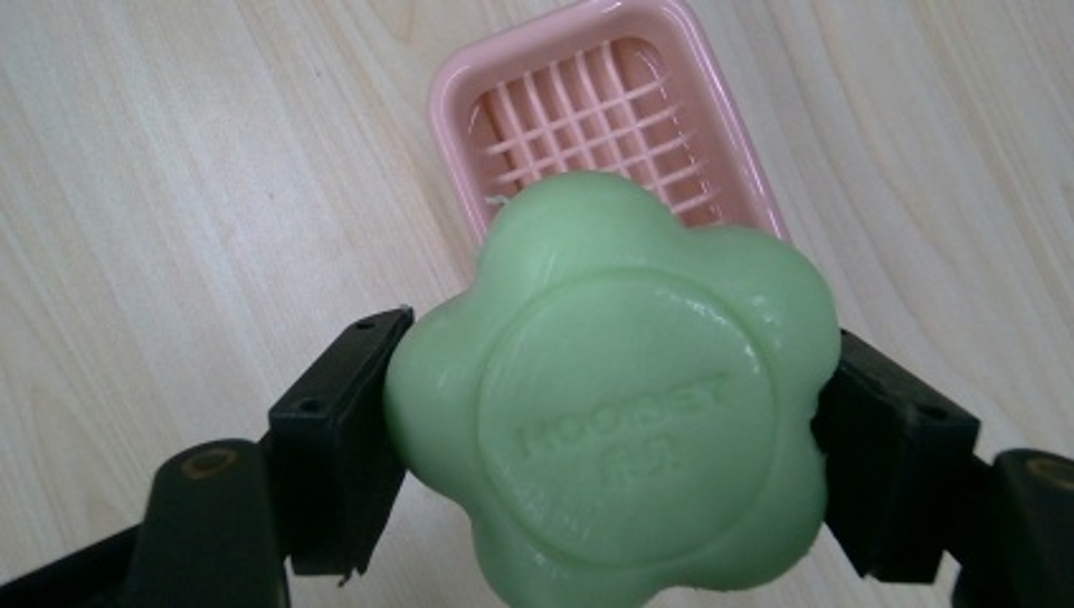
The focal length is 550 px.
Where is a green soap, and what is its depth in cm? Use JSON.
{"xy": [606, 386], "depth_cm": 6.7}
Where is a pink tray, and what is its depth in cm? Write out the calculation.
Position in the image: (586, 92)
Edges: (432, 123), (738, 118)
Size in pixels = √((738 - 432)² + (123 - 118)²) = 306 px
Real size ≈ 8.8 cm
Distance from the camera = focal length · real size / size in pixels = 550 · 8.8 / 306 = 15.8 cm
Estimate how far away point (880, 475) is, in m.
0.07
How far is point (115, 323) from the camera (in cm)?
18.8
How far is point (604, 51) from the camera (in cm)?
16.5
